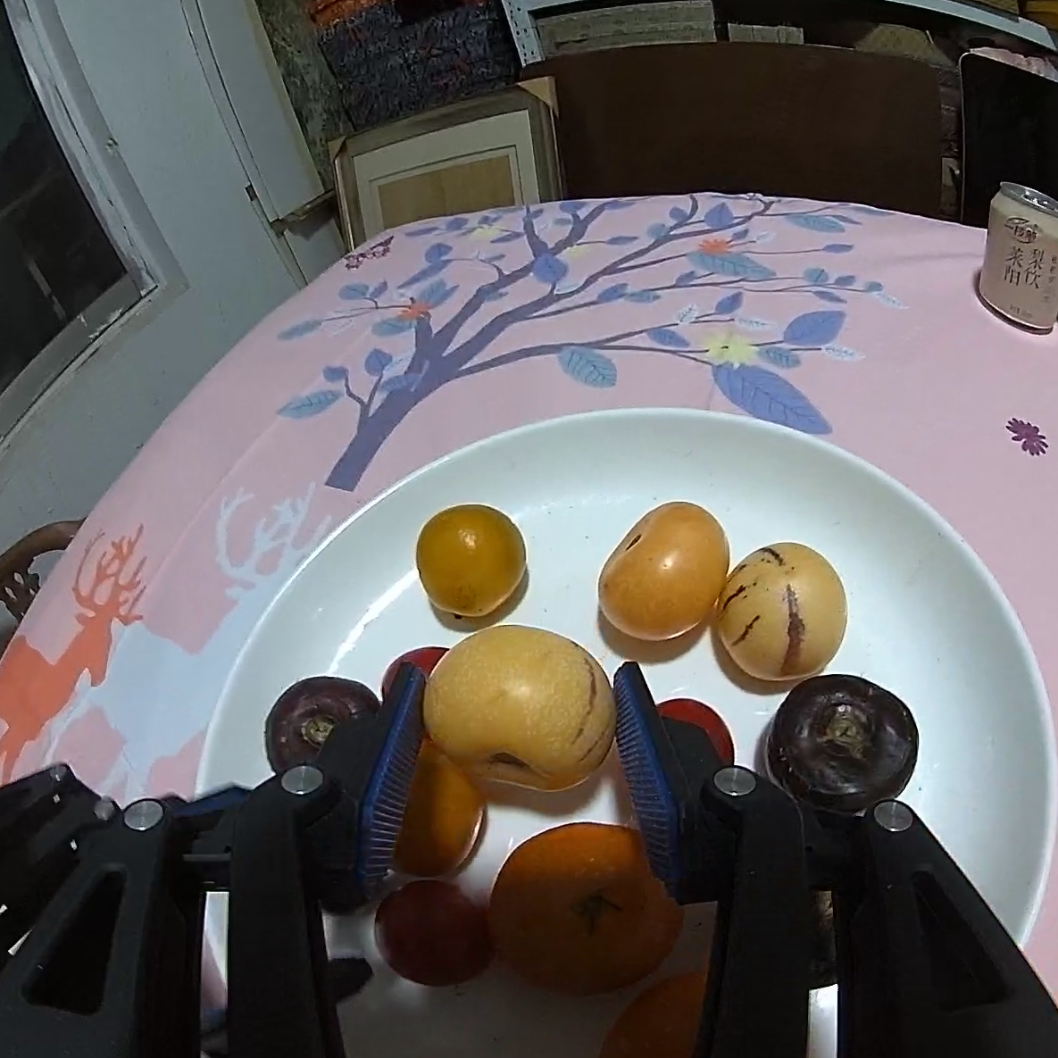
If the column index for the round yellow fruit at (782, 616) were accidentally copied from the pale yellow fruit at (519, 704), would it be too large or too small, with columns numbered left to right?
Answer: too small
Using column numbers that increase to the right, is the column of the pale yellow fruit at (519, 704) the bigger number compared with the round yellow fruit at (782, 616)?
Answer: no
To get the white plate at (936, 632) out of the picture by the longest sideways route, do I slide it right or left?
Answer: left
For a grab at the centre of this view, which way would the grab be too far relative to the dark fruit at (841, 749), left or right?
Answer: left
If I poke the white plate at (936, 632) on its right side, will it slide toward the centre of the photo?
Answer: yes
